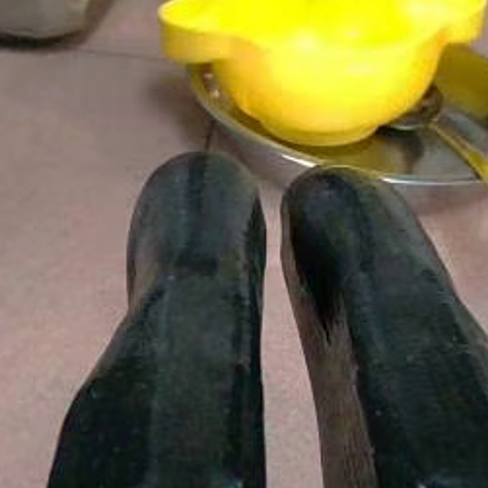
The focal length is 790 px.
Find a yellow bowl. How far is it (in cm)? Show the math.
Pixel: (325, 51)
Opposite edges: (168, 55), (438, 55)
Size in the image = 438 - 168 = 270 px
Actual size ≈ 11.0 cm
Depth = focal length · actual size / size in the image = 790 · 11.0 / 270 = 32.2 cm
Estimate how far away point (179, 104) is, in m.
0.371
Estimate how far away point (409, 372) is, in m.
0.063
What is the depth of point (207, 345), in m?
0.066
